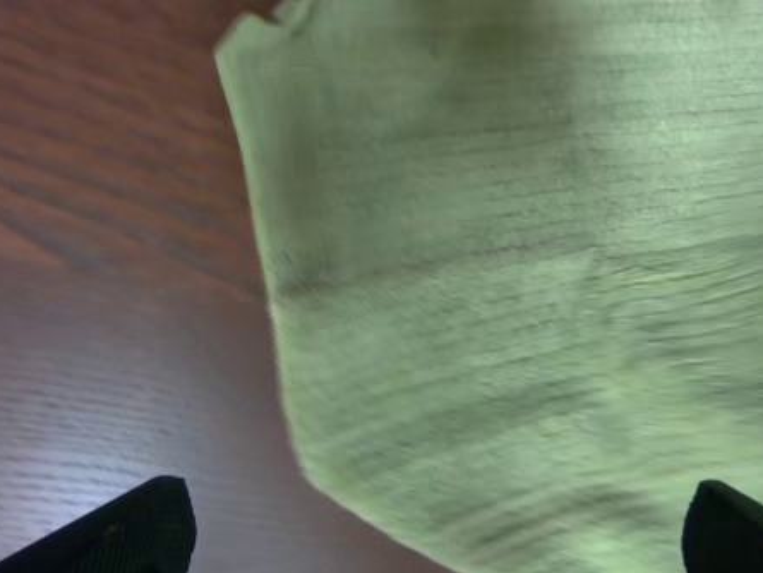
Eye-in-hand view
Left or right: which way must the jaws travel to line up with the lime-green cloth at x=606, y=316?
For the lime-green cloth at x=606, y=316, it's right.

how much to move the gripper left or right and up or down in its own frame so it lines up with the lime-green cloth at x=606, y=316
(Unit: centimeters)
Go 8.5 centimeters right and 5.1 centimeters down.

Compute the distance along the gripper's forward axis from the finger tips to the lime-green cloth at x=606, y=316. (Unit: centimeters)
The lime-green cloth at x=606, y=316 is 17.3 centimeters ahead.

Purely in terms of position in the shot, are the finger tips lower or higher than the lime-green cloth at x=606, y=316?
The finger tips are lower in the shot.

